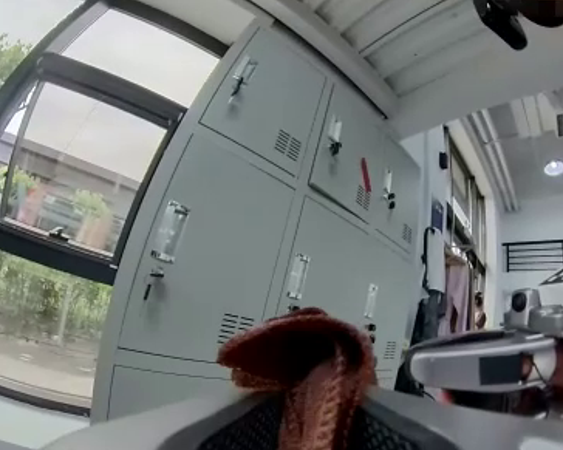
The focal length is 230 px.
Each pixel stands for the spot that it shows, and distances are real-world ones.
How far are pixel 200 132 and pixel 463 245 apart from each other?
4.625 m

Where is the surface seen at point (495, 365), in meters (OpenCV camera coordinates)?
(0.125, 0.077, 0.089)

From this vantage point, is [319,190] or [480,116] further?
[480,116]

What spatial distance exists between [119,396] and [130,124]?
4.044ft

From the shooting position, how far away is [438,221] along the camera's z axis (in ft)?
6.907

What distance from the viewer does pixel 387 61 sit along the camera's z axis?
4.919ft

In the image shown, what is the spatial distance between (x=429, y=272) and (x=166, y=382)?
4.946ft

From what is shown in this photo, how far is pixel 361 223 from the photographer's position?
2.367 feet

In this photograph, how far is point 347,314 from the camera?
0.633 m

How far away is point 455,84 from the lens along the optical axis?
4.424 feet

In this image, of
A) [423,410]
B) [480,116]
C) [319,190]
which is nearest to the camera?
[423,410]

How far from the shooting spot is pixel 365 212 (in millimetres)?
741

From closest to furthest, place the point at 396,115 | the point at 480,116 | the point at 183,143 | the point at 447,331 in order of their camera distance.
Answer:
the point at 183,143, the point at 447,331, the point at 396,115, the point at 480,116

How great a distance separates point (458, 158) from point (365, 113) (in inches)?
184.53

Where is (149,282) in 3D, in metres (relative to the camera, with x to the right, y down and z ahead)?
(-0.239, 0.097, 0.382)

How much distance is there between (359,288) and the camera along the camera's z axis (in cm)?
67.8

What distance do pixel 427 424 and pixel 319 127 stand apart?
0.723 m

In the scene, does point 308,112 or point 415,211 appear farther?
point 415,211

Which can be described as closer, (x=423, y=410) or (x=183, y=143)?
(x=423, y=410)

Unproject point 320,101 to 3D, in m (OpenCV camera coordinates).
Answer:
(0.120, -0.395, 0.708)

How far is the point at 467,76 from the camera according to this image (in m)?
1.257

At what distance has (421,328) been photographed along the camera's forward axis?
1211mm

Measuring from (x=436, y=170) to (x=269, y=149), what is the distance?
2.488 meters
